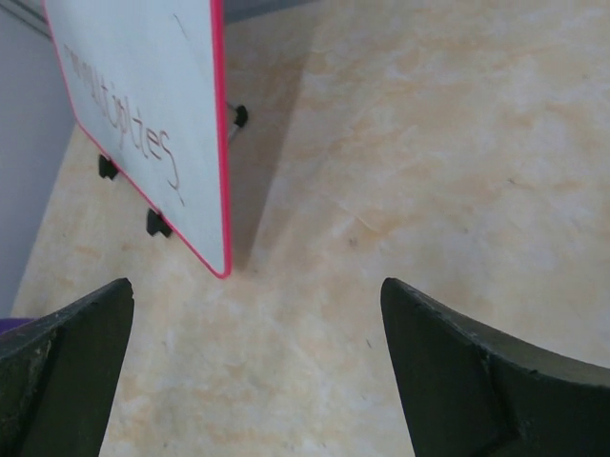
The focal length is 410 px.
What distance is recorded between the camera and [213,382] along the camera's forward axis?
0.381 metres

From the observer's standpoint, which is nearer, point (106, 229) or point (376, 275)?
point (376, 275)

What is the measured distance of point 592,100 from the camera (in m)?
0.295

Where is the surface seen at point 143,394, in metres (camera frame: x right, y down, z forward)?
(-0.172, 0.177, 0.421)

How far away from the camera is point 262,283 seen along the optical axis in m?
0.386

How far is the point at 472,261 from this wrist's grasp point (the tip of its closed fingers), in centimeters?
20.6

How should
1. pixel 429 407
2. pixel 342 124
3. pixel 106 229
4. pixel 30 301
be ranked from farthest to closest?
1. pixel 30 301
2. pixel 106 229
3. pixel 342 124
4. pixel 429 407

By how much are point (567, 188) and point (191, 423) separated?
365 mm

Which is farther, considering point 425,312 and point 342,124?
point 342,124

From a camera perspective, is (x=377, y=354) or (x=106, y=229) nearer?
(x=377, y=354)

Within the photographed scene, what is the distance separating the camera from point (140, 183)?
45.8 centimetres

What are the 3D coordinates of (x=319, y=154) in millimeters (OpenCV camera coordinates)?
(13, -70, 395)

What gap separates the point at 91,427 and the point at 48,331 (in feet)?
0.118

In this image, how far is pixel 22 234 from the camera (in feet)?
2.170

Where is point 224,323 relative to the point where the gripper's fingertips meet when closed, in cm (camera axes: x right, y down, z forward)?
(-6.2, 7.1, 24.7)

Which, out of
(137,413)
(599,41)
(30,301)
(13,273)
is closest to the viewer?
(599,41)

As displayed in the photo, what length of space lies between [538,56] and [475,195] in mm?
115

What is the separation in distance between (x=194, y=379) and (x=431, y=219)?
26.5 cm

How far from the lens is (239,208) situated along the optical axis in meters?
0.427

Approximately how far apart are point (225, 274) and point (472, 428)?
0.295m

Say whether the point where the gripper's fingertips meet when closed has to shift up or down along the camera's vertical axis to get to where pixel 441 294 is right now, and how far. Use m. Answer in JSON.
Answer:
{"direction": "down", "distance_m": 0.026}

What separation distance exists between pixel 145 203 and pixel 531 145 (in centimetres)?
41.8

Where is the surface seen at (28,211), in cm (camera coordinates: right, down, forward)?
(-47.7, -2.9, 66.6)

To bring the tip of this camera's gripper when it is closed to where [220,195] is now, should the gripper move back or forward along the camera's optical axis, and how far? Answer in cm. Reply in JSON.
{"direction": "forward", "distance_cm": 16.2}

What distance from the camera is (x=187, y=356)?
407 mm

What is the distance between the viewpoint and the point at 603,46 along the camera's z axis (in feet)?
0.989

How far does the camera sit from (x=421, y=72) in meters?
0.366
